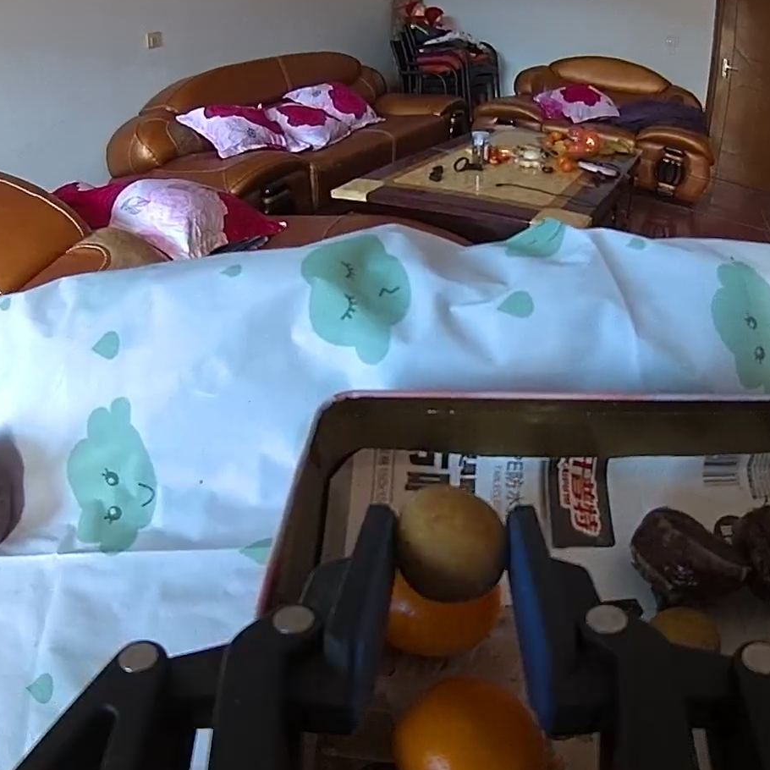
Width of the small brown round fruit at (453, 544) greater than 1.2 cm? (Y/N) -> Y
